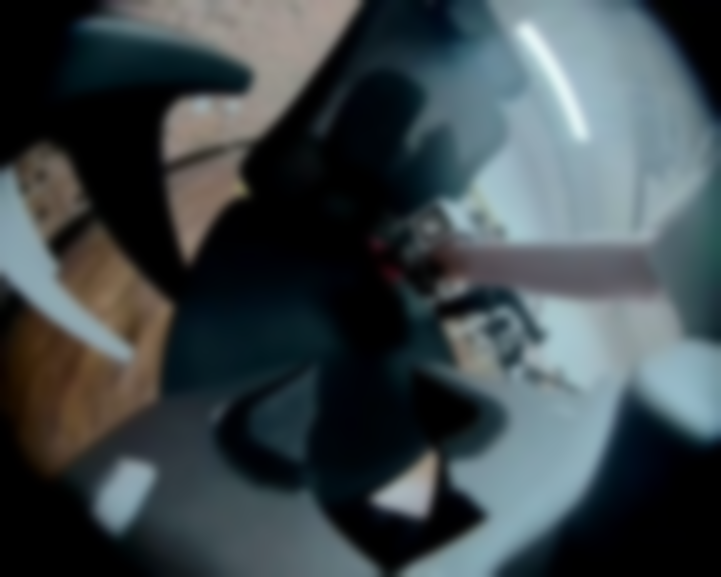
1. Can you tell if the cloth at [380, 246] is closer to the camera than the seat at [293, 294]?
No
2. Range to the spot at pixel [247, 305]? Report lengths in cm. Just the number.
16
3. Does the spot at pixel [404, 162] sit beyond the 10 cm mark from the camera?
Yes
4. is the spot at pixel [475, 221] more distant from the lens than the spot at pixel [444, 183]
Yes
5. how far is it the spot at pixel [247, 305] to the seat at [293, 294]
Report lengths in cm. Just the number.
6
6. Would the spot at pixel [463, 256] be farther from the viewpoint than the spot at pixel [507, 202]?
No
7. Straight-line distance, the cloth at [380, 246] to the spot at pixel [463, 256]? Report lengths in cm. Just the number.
19
